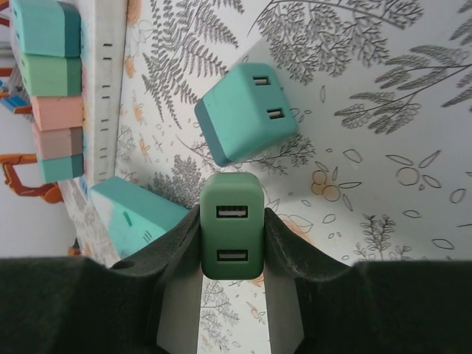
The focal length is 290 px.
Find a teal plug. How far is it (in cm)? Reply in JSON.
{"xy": [231, 197], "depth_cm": 11.5}
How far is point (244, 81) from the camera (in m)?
0.136
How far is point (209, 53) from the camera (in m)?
0.186
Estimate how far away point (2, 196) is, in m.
0.720
